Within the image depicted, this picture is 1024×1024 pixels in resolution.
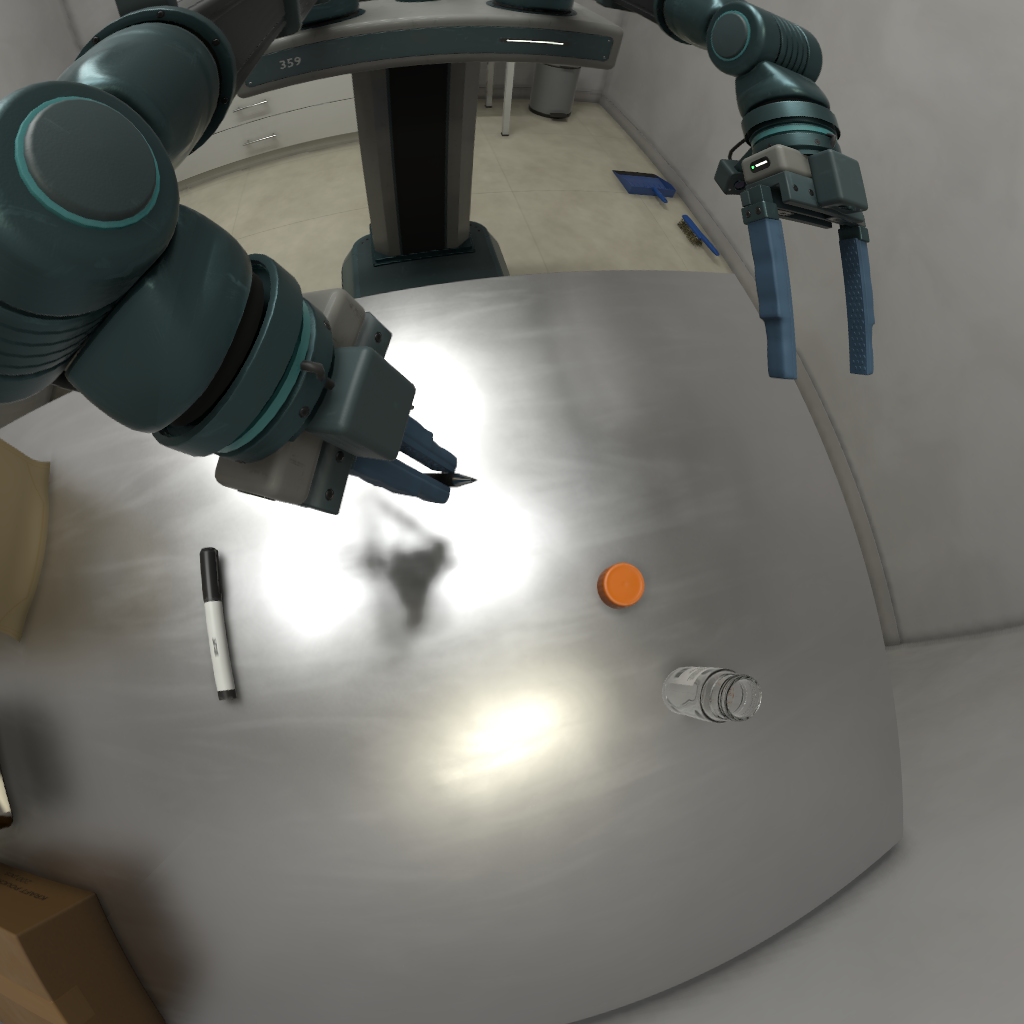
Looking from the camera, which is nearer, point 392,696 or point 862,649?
point 392,696

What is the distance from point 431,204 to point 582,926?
4.387 ft

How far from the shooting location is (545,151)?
68.86 inches

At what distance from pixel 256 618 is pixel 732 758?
454 mm

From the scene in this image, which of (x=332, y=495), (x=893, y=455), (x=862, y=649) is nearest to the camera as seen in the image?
(x=332, y=495)

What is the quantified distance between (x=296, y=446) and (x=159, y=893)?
1.669 ft

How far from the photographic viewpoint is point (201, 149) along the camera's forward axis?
1.32 meters

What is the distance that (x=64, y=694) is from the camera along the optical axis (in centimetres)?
29.1

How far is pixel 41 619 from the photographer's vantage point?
0.31m

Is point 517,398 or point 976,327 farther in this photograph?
point 976,327

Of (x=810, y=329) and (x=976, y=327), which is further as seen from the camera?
(x=810, y=329)

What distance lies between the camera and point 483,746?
34.2cm

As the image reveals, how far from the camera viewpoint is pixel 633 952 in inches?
11.28

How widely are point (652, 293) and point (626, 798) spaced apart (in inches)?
21.73

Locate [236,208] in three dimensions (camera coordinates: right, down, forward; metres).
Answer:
(-1.234, -1.359, 1.471)

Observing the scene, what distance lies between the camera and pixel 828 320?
4.010 ft

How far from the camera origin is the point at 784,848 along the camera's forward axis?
12.92 inches

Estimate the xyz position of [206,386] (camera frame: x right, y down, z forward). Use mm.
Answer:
(-80, -33, 99)

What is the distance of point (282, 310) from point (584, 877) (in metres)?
0.45

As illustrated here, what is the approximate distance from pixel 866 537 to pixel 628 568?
1.43 m

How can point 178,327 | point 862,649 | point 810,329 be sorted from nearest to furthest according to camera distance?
point 178,327, point 862,649, point 810,329

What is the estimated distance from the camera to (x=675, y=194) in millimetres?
1753

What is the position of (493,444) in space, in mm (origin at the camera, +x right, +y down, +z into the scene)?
(-17, -62, 420)
